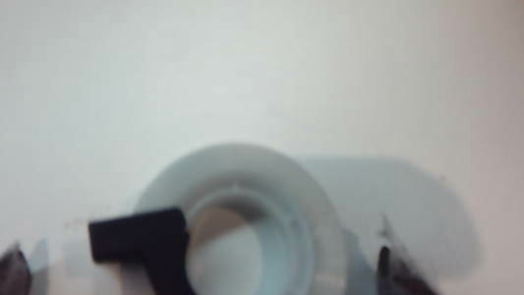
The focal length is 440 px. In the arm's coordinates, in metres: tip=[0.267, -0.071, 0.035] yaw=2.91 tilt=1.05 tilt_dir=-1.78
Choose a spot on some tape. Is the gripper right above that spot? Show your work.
Tape: pixel (315, 228)
Spot straight below the gripper: (206, 275)
Error right in the image ≈ 0.026 m
Error up in the image ≈ 0.009 m
Image right, in the arm's axes = (cos(yaw), sin(yaw)) = (cos(2.91), sin(2.91)) = (-0.973, 0.230)
Image up, in the arm's axes = (-sin(yaw), cos(yaw)) = (-0.230, -0.973)
Move = error right · image right + error up · image up = 0.026 · (-0.973, 0.230) + 0.009 · (-0.230, -0.973) = (-0.027, -0.003) m
Target = tip + move = (0.267, -0.071) + (-0.027, -0.003) = (0.240, -0.074) m
Distance to move = √((-0.027)² + (-0.003)²) = 0.027 m
Lined up (within 0.02 m)? 0.027 ≥ 0.02, so no
